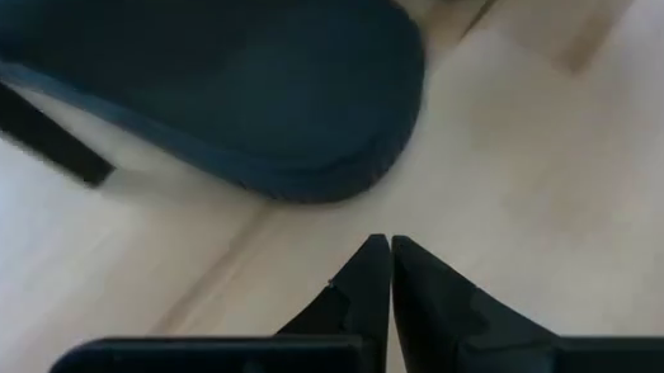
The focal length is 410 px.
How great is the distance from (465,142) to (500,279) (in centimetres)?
4.8

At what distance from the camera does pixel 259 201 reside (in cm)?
14.0

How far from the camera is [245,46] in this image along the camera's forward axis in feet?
0.506

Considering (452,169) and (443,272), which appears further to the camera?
(452,169)

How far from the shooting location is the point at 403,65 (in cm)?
14.6

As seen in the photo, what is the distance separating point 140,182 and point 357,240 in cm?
7.8

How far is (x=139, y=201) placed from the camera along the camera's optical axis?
142mm

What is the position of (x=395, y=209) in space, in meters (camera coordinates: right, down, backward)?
(0.021, 0.008, -0.136)

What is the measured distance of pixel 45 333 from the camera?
0.130 meters

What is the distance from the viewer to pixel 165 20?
0.160 meters

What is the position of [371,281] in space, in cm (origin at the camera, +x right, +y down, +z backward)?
(0.7, 1.8, -7.7)

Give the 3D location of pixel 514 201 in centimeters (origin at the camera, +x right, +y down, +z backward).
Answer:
(6.1, 0.5, -13.5)

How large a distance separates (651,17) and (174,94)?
0.187 m

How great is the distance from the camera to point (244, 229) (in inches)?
5.40

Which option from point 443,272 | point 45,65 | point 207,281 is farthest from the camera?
point 45,65

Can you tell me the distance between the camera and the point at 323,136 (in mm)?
135

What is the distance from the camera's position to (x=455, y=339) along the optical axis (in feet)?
0.191

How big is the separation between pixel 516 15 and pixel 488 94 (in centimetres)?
3.9

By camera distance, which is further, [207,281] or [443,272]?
[207,281]

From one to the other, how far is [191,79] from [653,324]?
172mm

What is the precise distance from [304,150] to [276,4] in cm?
6.6

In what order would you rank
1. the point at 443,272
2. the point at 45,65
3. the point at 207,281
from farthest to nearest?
the point at 45,65, the point at 207,281, the point at 443,272

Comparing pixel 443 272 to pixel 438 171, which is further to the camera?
pixel 438 171
